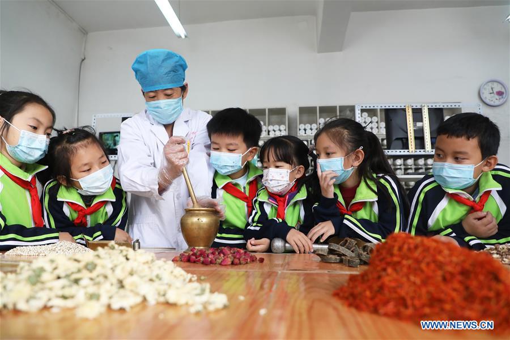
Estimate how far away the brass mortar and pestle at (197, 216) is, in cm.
128.8
